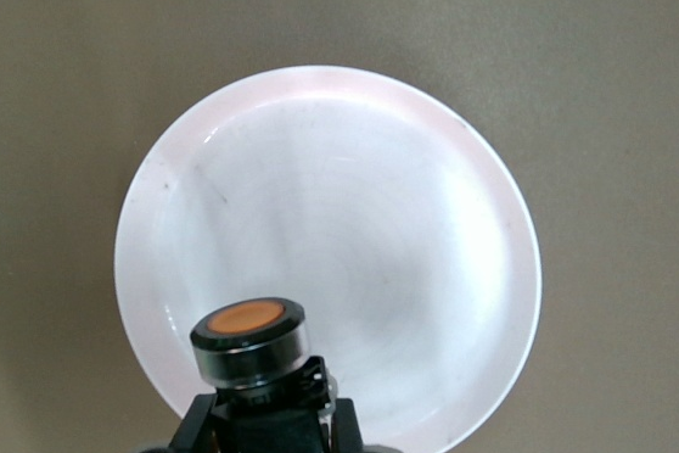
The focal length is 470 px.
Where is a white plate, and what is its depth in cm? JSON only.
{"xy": [325, 188], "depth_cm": 20.5}
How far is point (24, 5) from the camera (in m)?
0.218
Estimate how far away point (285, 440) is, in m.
0.140
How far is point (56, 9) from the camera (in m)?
0.216
